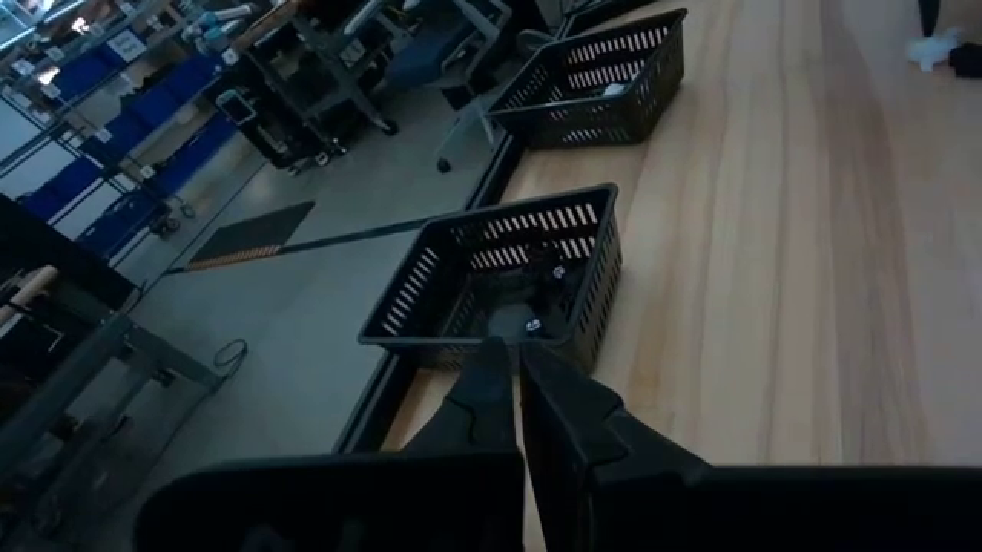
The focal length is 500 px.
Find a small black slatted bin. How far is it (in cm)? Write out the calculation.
Pixel: (554, 109)
Opposite edges: (493, 120), (684, 69)
Span in the image = √((684 − 493)² + (120 − 69)²) = 198 px
Actual span ≈ 16.6 cm
Distance from the camera = focal length × actual span / span in the image = 500 × 16.6 / 198 = 41.9 cm
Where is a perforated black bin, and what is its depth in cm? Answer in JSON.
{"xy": [510, 266], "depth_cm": 36.2}
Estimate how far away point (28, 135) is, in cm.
377.8
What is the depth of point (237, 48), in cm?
330.7
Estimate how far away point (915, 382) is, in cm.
19.1
